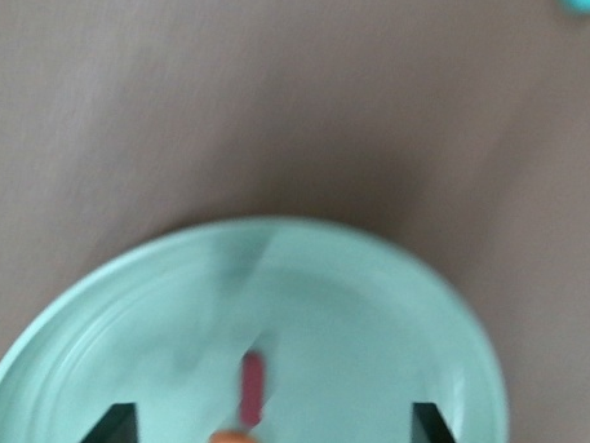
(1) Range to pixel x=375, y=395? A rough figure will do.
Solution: 8 inches
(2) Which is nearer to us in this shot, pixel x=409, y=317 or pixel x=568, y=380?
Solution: pixel x=409, y=317
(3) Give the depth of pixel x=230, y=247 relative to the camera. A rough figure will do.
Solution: 7 inches
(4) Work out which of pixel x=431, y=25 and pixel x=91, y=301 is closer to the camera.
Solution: pixel x=91, y=301
